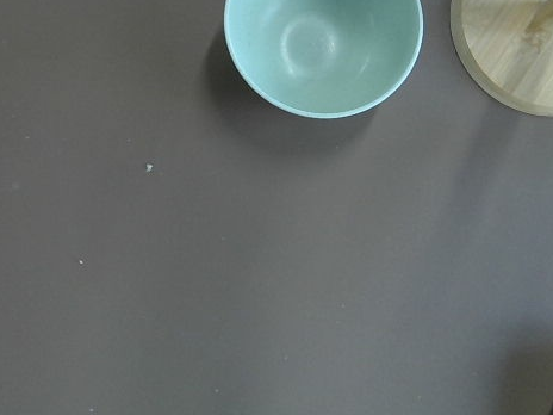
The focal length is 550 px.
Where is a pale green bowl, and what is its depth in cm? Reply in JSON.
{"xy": [322, 18], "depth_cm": 41.6}
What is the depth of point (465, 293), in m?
0.403
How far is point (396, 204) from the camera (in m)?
0.410
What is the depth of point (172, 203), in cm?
40.5
